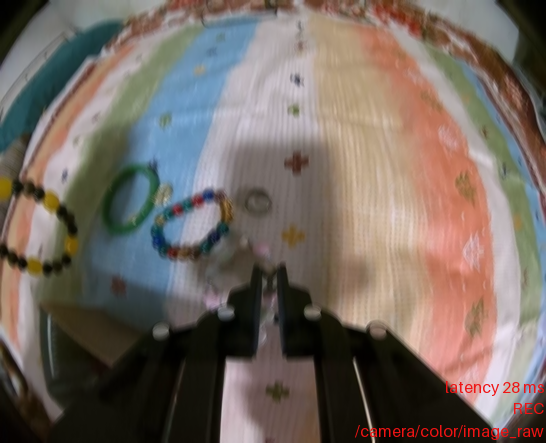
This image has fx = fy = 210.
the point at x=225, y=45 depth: 25 centimeters
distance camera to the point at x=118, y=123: 21 centimeters
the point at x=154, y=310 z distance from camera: 14 centimeters
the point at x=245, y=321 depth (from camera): 8 centimeters
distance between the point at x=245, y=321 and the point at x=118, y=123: 30 centimeters
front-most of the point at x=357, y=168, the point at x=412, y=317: The point at x=412, y=317
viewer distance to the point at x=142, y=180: 17 centimeters
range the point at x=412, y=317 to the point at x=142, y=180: 26 centimeters
